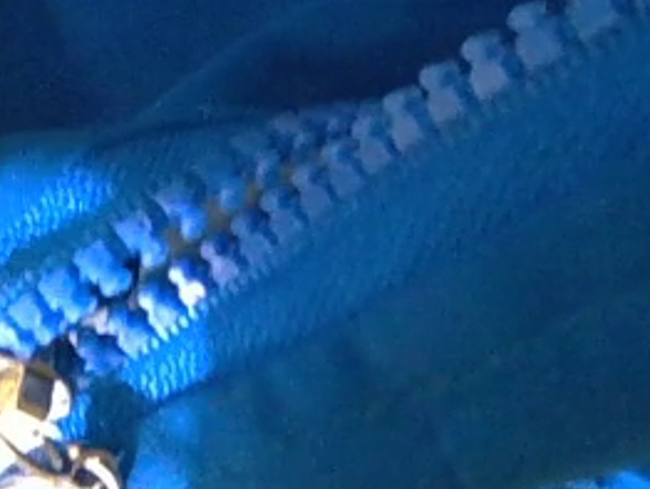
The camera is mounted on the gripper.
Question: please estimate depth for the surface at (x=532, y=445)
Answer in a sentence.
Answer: Looking through the camera, the surface at (x=532, y=445) is about 72 mm away.

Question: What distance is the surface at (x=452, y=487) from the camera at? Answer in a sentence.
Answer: The camera sees the surface at (x=452, y=487) at a depth of 74 mm.

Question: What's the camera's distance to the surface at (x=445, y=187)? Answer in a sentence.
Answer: The camera's distance to the surface at (x=445, y=187) comes out to 71 mm.

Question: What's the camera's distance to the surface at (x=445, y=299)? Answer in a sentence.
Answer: The distance between the lens and the surface at (x=445, y=299) is 73 mm.

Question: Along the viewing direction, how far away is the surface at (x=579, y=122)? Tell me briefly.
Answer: The depth of the surface at (x=579, y=122) is 68 mm.

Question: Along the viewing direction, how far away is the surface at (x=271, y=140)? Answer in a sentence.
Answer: Along the camera's viewing axis, the surface at (x=271, y=140) is 75 mm out.

